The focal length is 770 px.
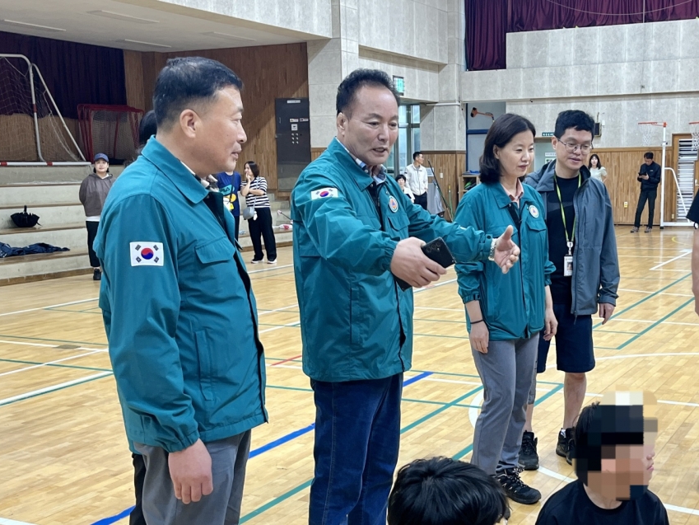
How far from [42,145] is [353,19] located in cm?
712

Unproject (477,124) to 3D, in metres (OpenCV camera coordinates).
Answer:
(3.60, -3.85, 21.44)

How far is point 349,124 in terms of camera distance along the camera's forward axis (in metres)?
2.42

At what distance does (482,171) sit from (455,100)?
1797cm

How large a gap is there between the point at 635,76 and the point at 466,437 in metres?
16.3

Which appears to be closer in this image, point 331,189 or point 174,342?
point 174,342

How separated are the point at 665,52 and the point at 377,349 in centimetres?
1806

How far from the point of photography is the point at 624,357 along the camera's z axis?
6.01 metres

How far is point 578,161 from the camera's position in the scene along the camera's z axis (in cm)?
368

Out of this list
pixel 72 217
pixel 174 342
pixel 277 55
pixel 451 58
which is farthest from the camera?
pixel 451 58

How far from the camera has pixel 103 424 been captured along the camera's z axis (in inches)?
184

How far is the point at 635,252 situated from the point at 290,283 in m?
6.46

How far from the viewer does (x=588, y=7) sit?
19003 mm

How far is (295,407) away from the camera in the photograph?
4.93 m

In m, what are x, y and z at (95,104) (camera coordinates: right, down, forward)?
(-5.68, -3.54, 17.14)

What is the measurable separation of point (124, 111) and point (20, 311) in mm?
9583

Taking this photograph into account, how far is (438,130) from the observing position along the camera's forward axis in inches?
826

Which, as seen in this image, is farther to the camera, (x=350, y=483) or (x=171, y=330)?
(x=350, y=483)

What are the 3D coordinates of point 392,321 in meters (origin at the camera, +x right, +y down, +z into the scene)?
(0.13, 0.18, 2.41)

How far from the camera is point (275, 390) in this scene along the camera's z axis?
5.35 m

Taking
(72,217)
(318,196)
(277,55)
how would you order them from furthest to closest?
(277,55), (72,217), (318,196)

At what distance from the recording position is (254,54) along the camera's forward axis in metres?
17.1

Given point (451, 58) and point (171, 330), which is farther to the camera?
point (451, 58)
